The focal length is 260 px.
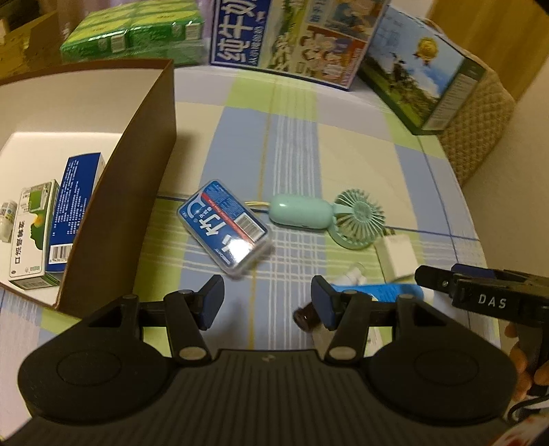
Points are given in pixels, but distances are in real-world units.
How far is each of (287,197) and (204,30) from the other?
1.144ft

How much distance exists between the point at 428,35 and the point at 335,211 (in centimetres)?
39.0

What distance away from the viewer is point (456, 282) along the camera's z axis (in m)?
0.15

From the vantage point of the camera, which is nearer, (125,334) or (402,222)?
(125,334)

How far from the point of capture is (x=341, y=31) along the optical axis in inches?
13.60

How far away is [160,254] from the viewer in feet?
0.78

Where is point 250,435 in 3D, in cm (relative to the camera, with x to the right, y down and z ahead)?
(-0.3, 4.1, 3.5)

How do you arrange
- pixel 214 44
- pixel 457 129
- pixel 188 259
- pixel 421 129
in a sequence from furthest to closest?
pixel 457 129 > pixel 421 129 > pixel 214 44 > pixel 188 259

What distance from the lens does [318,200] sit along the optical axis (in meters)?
0.27

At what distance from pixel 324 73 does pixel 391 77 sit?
0.15 meters

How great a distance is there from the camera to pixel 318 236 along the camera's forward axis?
0.929 feet

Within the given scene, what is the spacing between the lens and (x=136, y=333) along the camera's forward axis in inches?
2.66

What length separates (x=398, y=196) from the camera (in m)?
0.34

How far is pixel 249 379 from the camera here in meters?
0.05

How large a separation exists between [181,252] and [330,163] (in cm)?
22.8

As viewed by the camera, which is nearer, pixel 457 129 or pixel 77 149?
pixel 77 149

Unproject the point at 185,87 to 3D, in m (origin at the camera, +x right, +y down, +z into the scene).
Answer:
(-0.140, -0.219, 0.373)

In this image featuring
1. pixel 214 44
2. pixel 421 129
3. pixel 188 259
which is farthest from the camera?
pixel 421 129

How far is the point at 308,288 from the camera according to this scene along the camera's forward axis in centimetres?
25.1

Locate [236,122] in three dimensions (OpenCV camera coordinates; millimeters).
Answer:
(-47, -138, 349)

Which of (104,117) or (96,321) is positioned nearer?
(96,321)

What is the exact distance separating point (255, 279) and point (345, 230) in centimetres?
10.9

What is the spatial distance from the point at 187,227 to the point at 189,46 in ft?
1.14
